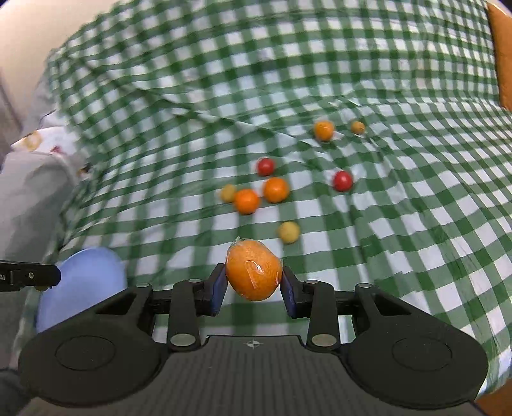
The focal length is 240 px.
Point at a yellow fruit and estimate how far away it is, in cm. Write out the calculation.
Pixel: (288, 231)
Endpoints: (278, 232), (300, 232)
Size in pixels = 300 − 278 = 22 px
Actual size ≈ 2.7 cm
Depth = focal length × actual size / size in pixels = 240 × 2.7 / 22 = 29.5 cm
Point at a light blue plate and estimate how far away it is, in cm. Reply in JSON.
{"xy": [93, 275], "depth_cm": 30.8}
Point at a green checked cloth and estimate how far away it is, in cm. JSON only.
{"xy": [175, 94], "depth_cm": 48.2}
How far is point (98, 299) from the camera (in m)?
0.279
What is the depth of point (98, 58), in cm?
41.3
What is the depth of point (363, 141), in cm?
39.4
